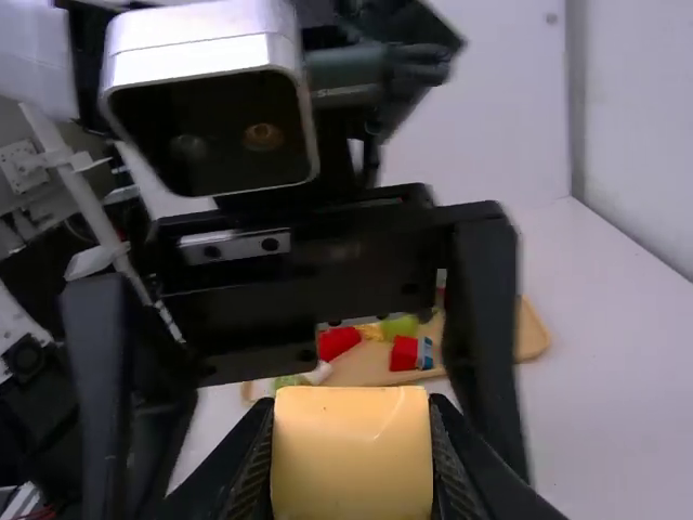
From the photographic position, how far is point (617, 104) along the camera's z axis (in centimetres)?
63.3

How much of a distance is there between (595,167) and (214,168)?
808 mm

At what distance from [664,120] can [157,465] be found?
671mm

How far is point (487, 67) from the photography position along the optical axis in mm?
701

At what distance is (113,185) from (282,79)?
65.64 inches

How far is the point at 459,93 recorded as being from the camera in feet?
2.359

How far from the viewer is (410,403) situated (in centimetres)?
8.4

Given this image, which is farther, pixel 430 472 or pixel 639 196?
pixel 639 196

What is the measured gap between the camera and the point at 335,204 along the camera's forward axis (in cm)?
14.4

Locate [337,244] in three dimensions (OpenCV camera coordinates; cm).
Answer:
(-0.3, -0.6, 13.4)

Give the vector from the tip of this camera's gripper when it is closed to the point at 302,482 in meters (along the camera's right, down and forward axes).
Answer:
(-0.009, 0.006, -0.015)

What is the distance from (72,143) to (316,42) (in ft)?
3.719

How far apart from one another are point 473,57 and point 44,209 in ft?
3.659

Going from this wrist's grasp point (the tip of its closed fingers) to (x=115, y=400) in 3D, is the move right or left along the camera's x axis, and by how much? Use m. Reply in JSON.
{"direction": "left", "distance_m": 0.060}

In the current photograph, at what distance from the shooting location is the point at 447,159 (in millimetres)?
771

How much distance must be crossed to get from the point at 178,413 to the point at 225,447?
0.087 metres

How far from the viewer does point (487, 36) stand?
0.680m

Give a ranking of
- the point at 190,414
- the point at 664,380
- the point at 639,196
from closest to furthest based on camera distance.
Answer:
the point at 190,414 → the point at 664,380 → the point at 639,196

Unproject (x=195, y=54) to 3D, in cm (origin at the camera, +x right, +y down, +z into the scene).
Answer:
(-3.0, -4.2, 8.3)

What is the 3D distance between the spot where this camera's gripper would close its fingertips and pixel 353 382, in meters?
0.436

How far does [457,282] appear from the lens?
5.04 inches

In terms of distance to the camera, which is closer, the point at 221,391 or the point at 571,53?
the point at 221,391

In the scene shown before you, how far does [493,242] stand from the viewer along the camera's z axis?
125mm

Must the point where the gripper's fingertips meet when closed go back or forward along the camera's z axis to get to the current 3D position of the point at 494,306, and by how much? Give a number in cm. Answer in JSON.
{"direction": "forward", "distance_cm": 2.1}

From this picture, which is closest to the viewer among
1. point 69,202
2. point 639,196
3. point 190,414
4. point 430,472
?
point 430,472

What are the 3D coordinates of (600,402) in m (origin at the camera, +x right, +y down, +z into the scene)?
(0.244, 0.133, 0.407)

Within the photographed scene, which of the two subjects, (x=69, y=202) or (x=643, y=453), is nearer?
(x=643, y=453)
